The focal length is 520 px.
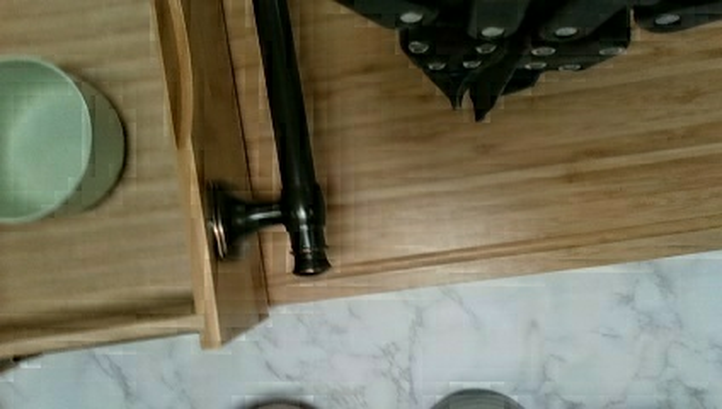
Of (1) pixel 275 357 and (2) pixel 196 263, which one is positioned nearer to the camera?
(2) pixel 196 263

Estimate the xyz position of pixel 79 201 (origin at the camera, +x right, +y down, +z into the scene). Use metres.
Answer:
(-0.197, 0.002, 0.359)

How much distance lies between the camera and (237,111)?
15.55 inches

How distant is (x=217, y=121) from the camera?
34.9 centimetres

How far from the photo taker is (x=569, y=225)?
38.5cm

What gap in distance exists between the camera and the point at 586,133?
1.261 ft

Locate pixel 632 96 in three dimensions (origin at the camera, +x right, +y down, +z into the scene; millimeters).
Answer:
(191, -74, 381)

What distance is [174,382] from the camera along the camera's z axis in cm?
42.5

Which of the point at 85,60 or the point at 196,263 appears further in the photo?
the point at 85,60

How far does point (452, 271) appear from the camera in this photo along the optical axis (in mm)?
392

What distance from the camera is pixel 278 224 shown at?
330 millimetres

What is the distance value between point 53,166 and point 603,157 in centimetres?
40.7

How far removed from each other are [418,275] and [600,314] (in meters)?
0.139

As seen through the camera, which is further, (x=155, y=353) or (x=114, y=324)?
(x=155, y=353)

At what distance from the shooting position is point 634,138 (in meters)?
0.381

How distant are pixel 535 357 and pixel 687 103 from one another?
21.5cm

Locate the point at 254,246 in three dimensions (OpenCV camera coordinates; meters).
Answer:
(-0.083, 0.034, 0.383)

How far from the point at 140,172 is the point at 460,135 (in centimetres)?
24.2

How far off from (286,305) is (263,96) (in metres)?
0.165

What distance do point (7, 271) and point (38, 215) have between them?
9.7 centimetres

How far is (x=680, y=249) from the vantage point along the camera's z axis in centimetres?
37.7
